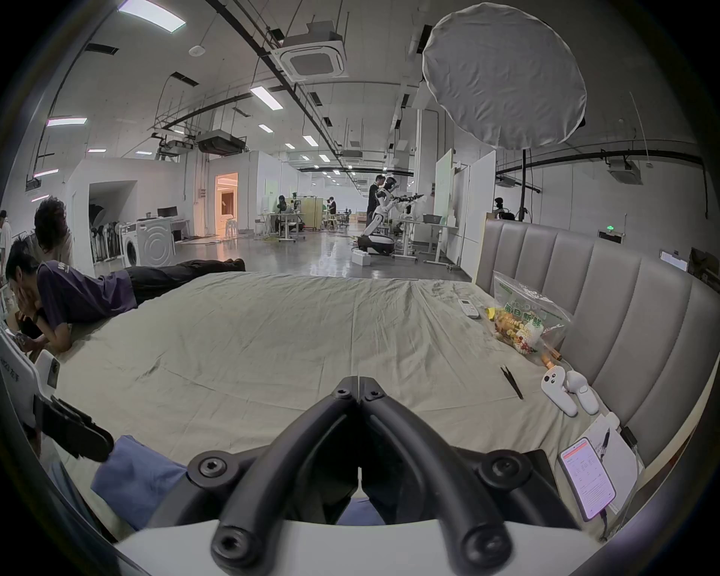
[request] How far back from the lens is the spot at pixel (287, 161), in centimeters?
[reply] 651.6 cm
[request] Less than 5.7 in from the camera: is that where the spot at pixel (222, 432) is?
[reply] No
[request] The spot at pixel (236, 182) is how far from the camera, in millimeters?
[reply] 6024 mm
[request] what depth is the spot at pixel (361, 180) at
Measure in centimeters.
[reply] 668.5 cm
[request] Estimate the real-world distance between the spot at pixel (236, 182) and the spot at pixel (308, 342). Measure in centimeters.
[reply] 793.0 cm
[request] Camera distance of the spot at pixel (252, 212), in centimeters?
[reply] 618.6 cm
